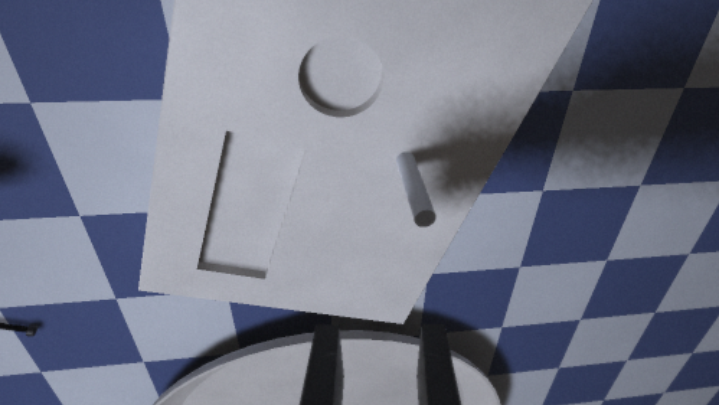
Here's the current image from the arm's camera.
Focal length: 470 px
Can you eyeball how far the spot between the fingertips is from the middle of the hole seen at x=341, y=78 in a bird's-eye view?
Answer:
1.8 inches.
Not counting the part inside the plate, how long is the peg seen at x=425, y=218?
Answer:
1.3 inches.
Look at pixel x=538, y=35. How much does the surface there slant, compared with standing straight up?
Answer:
90 deg.
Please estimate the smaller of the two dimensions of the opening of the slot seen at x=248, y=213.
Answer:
1.1 inches.
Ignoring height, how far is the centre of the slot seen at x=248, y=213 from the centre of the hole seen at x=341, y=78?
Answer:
2.5 inches.
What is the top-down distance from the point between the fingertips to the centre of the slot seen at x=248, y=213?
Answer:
1.6 inches.
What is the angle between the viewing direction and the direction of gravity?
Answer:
38 deg.
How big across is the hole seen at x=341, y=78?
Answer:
1.1 inches.
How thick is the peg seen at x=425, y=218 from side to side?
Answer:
0.3 inches.
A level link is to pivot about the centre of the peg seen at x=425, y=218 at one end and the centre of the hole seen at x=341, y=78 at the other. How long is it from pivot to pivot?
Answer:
1.5 inches.
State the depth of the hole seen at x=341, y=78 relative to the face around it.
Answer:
0.2 inches.
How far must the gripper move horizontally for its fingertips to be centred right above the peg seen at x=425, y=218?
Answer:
0.9 inches.
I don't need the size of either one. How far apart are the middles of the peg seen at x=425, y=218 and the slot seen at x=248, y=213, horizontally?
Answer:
2.4 inches.
